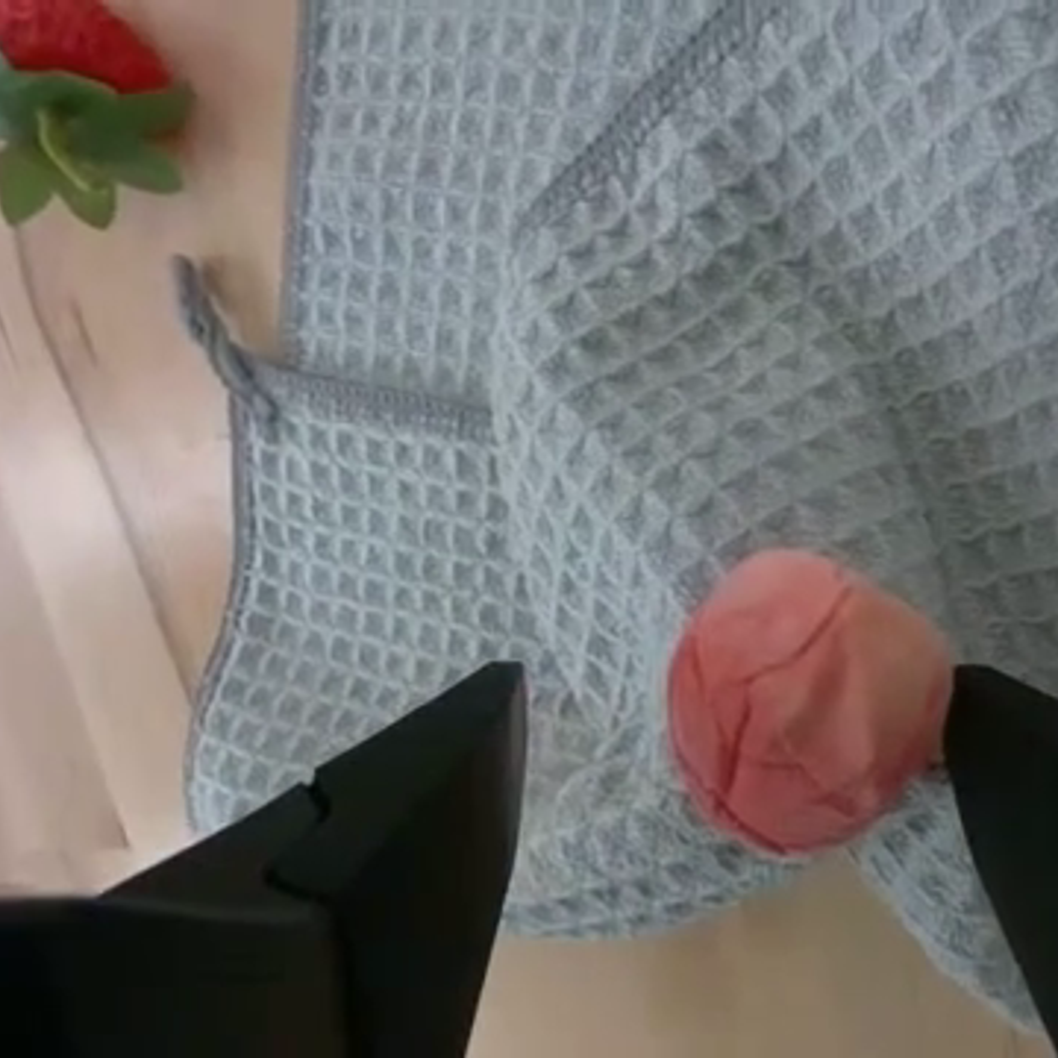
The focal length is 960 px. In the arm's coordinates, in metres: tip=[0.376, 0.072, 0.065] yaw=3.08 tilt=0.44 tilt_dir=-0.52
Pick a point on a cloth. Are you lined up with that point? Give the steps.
Cloth: pixel (1038, 304)
Going straight down, the gripper lands at: (740, 704)
Gap right in the picture ~ 0.028 m
Gap up in the picture ~ 0.046 m
Picture right, in the arm's axes = (cos(yaw), sin(yaw)) = (cos(3.08), sin(3.08)) = (-0.998, 0.062)
Picture up, in the arm's axes = (-sin(yaw), cos(yaw)) = (-0.062, -0.998)
Move = gap right * picture right + gap up * picture up = 0.028 * (-0.998, 0.062) + 0.046 * (-0.062, -0.998) = (-0.031, -0.044) m
Target = tip + move = (0.376, 0.072) + (-0.031, -0.044) = (0.345, 0.028) m
Length of the move = sqrt((-0.031)**2 + (-0.044)**2) = 0.054 m
Lined up (within 0.02 m)? 0.054 >= 0.02, so no
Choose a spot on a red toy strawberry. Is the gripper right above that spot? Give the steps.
Red toy strawberry: pixel (72, 92)
Going straight down, the gripper lands at: (740, 704)
Gap right in the picture ~ -0.131 m
Gap up in the picture ~ 0.088 m
Picture right, in the arm's axes = (cos(yaw), sin(yaw)) = (cos(3.08), sin(3.08)) = (-0.998, 0.062)
Picture up, in the arm's axes = (-sin(yaw), cos(yaw)) = (-0.062, -0.998)
Move = gap right * picture right + gap up * picture up = -0.131 * (-0.998, 0.062) + 0.088 * (-0.062, -0.998) = (0.125, -0.096) m
Target = tip + move = (0.376, 0.072) + (0.125, -0.096) = (0.501, -0.024) m
Length of the move = sqrt(0.125**2 + (-0.096)**2) = 0.158 m
Lined up (within 0.02 m)? 0.158 >= 0.02, so no
